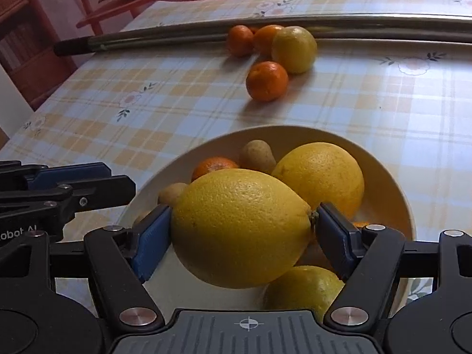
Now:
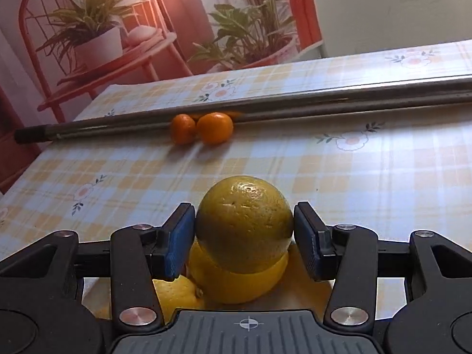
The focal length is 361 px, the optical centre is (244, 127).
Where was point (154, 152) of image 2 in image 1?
[208, 62]
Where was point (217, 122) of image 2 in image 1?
[277, 34]
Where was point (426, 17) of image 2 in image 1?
out of view
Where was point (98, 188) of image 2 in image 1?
[147, 95]
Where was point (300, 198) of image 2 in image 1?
[363, 114]
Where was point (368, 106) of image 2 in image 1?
[431, 36]
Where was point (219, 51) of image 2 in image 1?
out of view
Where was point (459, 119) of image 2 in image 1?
out of view
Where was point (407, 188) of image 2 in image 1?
[468, 116]
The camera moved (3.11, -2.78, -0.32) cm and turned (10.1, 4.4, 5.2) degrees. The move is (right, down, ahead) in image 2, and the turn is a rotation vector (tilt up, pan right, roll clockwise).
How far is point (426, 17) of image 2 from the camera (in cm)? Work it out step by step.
Same point in image 1: out of view, so can't triangulate
Estimated depth ≈ 127.6 cm
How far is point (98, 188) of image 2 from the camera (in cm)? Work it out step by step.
Same point in image 1: (147, 95)
Lens distortion: too large to triangulate
Estimated depth ≈ 41.4 cm
